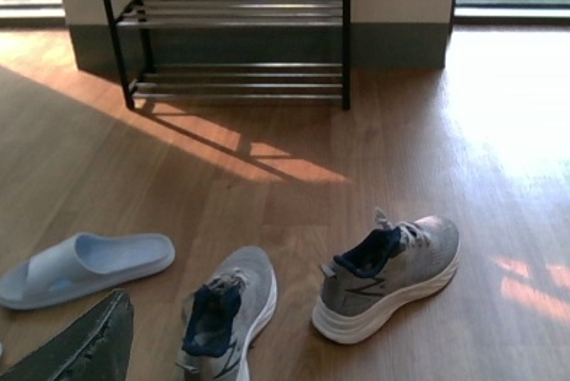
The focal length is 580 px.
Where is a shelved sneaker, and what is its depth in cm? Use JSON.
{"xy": [404, 262], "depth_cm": 75.9}
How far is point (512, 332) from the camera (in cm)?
75.1
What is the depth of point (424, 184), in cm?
103.4
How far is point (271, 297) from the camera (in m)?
0.79
